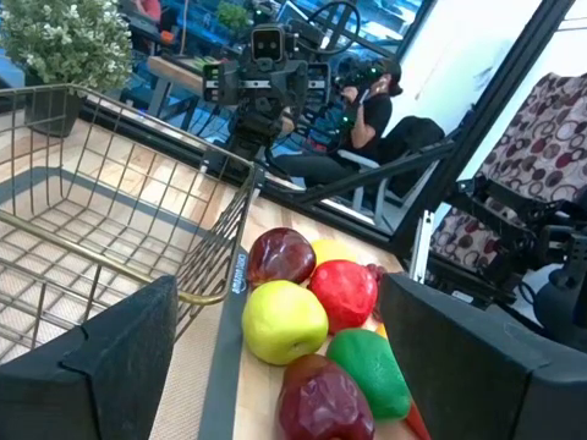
Prompt: Scrolling through this picture from its lower end, which of the green pear or the maroon fruit at (280, 252) do you come across first? Answer in JSON.
Response: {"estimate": "the green pear"}

Prompt: Which of the green pear or the maroon fruit at (280, 252) sits with a smaller gap to the image's upper border? Answer in JSON.
Response: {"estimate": "the maroon fruit"}

